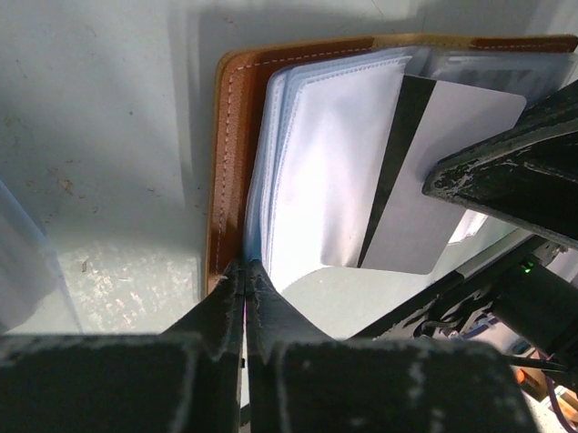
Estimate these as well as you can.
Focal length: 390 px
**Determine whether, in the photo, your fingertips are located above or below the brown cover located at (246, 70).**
below

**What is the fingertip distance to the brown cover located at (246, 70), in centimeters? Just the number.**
7.3

